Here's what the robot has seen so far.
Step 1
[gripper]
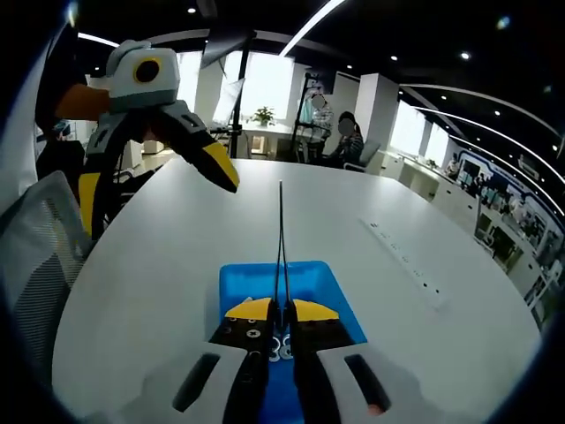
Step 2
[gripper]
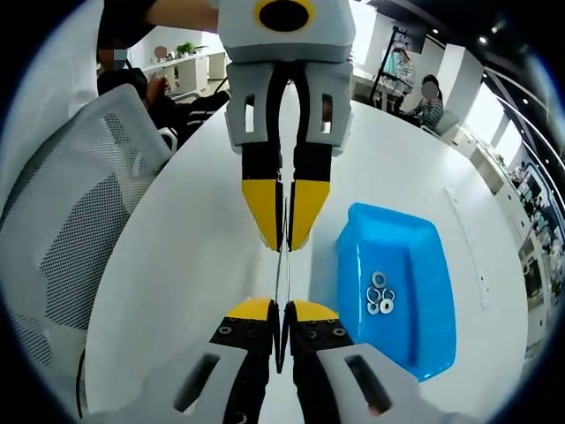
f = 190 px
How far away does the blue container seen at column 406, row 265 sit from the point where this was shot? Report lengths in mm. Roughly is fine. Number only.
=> 188
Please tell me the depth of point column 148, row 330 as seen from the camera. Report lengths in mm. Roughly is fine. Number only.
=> 113
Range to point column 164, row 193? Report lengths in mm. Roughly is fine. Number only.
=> 209
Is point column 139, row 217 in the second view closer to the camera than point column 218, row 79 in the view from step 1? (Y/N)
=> Y
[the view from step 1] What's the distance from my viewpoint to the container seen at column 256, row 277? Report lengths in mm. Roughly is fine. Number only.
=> 195
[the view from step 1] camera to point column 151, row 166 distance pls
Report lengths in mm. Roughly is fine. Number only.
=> 2520
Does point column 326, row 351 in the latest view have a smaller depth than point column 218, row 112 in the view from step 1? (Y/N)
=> Y
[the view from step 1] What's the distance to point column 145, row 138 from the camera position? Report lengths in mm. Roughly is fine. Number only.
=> 165
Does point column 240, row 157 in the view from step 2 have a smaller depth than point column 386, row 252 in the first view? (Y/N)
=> Y
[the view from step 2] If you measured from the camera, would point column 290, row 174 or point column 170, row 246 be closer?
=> point column 170, row 246
